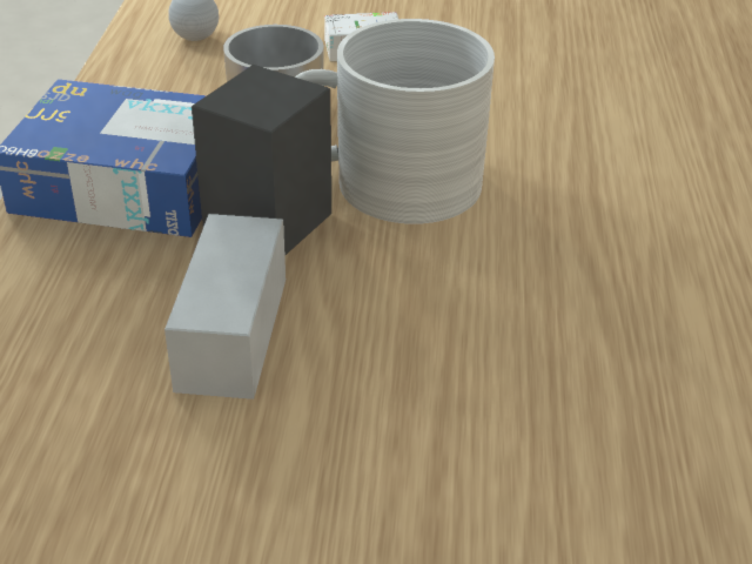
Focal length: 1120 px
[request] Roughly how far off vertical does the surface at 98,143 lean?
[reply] 90°.
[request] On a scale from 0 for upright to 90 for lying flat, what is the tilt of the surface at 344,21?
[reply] 90°.
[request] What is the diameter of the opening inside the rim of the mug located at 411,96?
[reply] 9 centimetres.
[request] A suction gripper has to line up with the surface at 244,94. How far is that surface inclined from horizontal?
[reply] 0°.
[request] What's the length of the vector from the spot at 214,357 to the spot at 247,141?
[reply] 13 centimetres.
